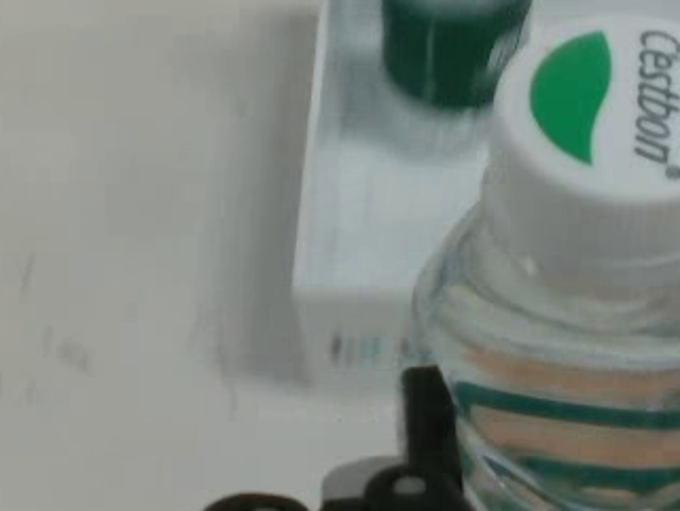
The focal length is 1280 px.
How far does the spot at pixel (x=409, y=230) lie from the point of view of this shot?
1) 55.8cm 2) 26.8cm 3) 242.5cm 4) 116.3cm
1) 55.8cm

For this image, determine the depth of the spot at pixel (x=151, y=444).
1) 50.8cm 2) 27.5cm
1) 50.8cm

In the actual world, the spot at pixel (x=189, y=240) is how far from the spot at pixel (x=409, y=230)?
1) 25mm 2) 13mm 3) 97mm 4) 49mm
3) 97mm

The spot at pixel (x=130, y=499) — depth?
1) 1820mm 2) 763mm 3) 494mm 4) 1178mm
3) 494mm

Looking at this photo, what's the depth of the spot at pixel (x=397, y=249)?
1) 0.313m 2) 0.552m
2) 0.552m

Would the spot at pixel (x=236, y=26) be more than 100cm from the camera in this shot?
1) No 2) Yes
1) No

